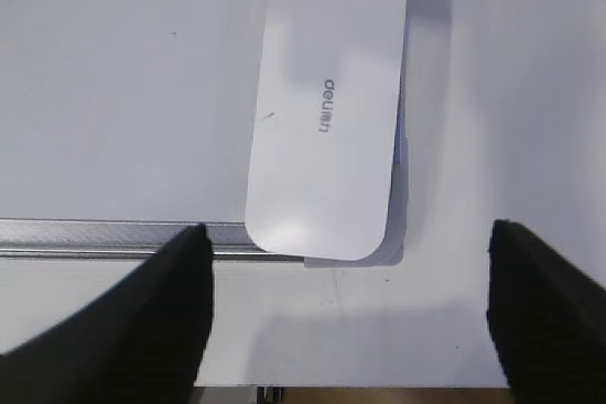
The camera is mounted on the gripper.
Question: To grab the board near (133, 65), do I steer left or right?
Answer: Left

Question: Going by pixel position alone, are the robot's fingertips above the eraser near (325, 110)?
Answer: No

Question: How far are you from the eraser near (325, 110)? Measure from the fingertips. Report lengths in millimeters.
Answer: 120 mm

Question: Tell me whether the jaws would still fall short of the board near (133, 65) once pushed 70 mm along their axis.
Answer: Yes

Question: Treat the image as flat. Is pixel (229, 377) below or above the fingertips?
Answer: Below

